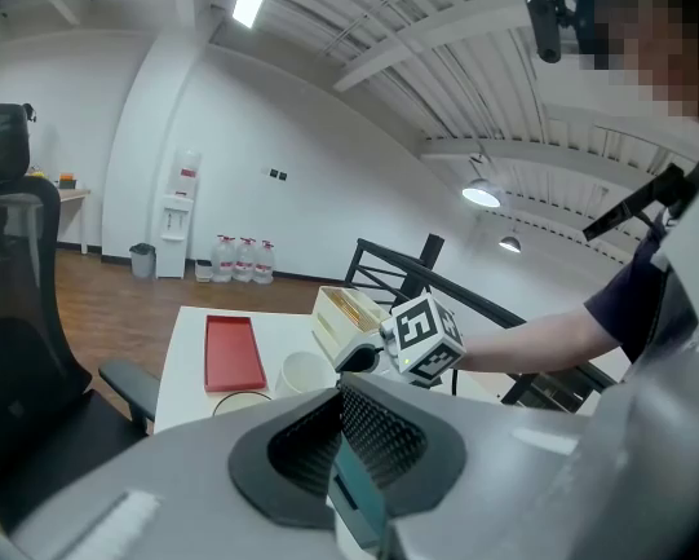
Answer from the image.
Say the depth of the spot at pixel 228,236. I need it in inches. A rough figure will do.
Around 85 in
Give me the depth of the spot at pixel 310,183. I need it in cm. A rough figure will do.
Around 242 cm
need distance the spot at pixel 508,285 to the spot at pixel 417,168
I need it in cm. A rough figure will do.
Around 338 cm
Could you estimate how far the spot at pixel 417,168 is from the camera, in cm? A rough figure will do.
Around 314 cm
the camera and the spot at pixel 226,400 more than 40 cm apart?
Nope
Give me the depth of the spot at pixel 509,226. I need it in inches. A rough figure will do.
Around 158 in
